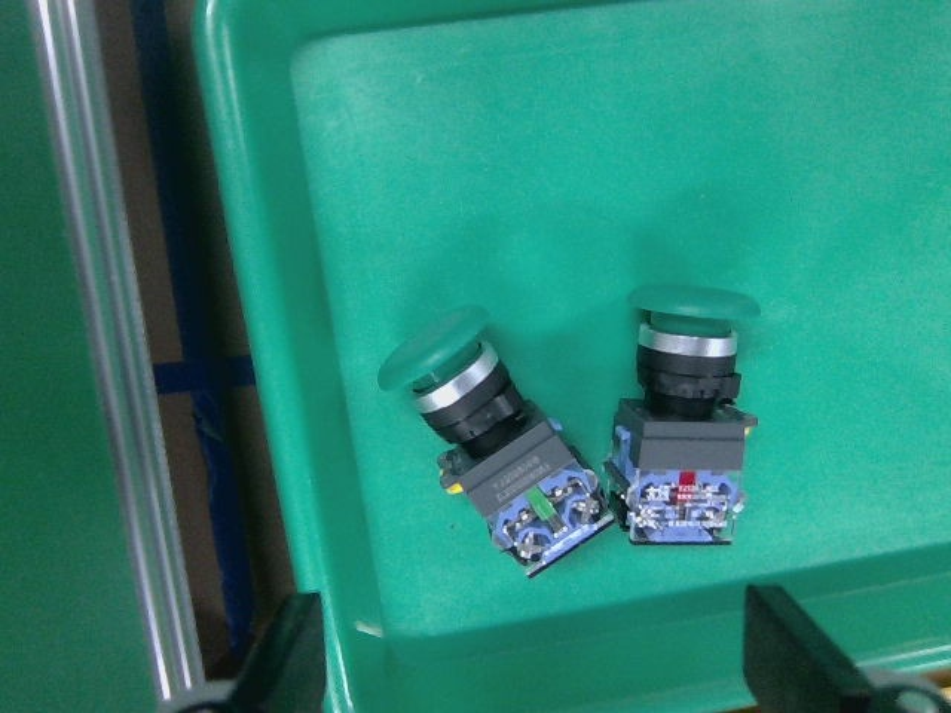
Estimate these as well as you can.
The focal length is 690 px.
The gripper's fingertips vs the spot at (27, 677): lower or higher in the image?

higher

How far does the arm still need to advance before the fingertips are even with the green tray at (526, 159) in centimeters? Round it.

7 cm

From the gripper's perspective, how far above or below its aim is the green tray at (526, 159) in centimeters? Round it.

up by 11 cm

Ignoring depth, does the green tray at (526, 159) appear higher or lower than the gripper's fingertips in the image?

higher

